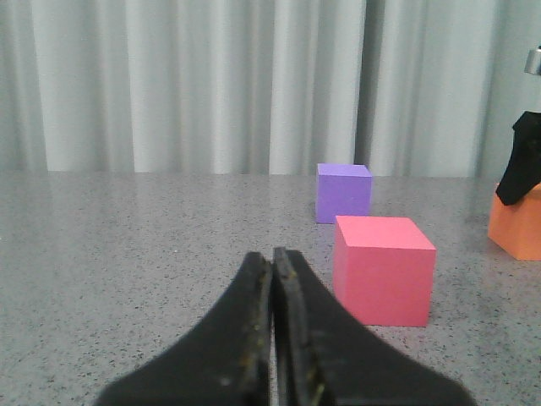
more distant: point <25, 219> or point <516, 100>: Point <516, 100>
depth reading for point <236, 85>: 69.3cm
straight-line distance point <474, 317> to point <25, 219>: 47.6cm
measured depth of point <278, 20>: 65.9cm
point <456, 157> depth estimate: 72.6cm
